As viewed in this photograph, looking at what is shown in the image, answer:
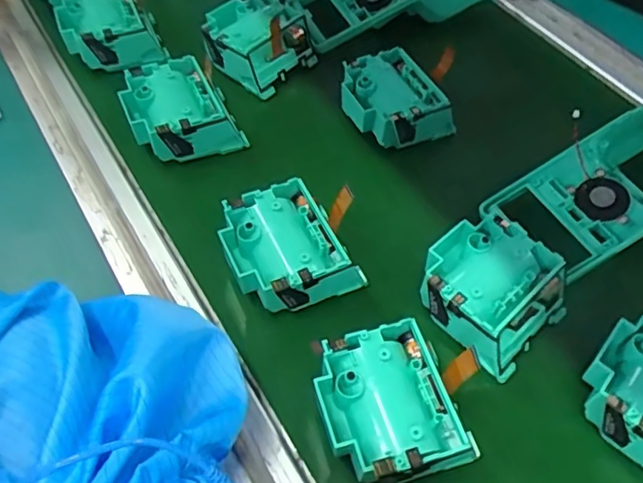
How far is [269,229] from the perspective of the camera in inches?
14.20

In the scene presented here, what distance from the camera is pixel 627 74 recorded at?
0.531 meters

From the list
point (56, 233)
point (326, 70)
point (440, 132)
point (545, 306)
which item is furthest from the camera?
point (326, 70)

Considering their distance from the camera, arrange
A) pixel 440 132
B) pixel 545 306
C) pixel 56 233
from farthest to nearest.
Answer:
pixel 440 132 → pixel 56 233 → pixel 545 306

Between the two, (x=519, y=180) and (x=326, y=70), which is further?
(x=326, y=70)

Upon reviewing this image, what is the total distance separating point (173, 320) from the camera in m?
0.298

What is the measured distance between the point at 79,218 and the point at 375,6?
336mm

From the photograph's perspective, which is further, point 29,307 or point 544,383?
point 544,383

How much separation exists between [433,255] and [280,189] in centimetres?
10.9

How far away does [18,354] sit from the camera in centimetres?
27.1

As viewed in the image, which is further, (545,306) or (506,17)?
(506,17)

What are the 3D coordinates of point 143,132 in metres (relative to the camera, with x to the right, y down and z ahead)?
(-0.130, -0.079, 0.419)

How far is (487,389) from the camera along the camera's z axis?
0.344m

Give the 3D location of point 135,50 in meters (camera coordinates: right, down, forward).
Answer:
(-0.164, -0.168, 0.505)

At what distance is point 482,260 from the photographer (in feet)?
1.168

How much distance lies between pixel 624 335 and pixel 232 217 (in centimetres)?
24.2

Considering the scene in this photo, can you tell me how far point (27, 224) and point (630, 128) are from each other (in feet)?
1.466

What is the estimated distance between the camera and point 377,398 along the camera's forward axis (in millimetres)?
296

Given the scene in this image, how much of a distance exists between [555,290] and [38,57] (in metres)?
0.485

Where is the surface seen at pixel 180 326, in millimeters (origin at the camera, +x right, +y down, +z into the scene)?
(-72, 43, 294)

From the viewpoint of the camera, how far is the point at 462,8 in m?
0.553

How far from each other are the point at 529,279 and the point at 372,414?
4.96 inches

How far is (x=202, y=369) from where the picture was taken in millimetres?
283
